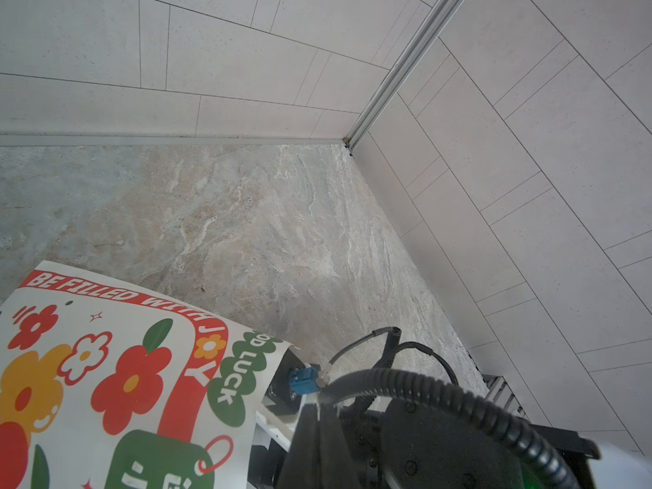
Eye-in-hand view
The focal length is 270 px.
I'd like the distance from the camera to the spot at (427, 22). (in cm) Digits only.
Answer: 64.8
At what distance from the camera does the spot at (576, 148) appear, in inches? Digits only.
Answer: 20.9
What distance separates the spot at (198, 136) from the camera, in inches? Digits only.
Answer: 22.6
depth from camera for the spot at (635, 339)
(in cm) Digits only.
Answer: 51.8
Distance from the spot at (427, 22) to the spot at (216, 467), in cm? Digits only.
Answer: 81.9
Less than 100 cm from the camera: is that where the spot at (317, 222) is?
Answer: Yes
